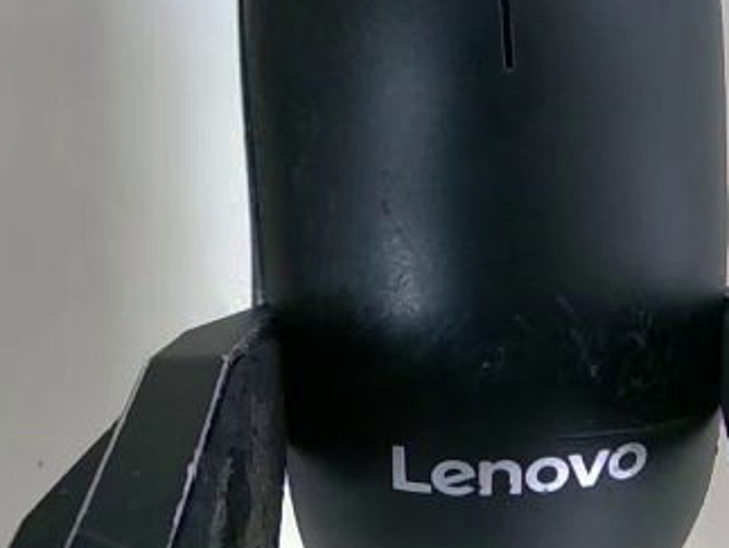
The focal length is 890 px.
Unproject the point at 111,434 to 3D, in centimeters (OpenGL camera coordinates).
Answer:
(-1.9, -1.2, -6.7)

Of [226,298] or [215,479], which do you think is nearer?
[215,479]

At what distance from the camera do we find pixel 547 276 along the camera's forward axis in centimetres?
8.3

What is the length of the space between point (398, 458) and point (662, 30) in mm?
51

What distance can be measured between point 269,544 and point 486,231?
0.04 m

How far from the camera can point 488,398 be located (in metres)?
0.08

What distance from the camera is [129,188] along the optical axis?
0.12 m

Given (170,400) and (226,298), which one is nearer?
(170,400)

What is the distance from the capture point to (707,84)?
9.3 centimetres

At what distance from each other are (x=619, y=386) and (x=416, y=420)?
2.0 cm

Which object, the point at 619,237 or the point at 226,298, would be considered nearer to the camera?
the point at 619,237

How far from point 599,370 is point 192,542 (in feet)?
0.14

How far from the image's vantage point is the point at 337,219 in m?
0.09

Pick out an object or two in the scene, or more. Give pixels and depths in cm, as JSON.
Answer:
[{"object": "mouse cover", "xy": [484, 165], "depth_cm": 8.4}]

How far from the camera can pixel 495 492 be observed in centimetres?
8.4

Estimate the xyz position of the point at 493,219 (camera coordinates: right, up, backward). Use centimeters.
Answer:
(1.2, 0.5, -8.4)

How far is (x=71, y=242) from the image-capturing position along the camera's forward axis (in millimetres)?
120

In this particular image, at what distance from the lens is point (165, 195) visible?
12.0cm
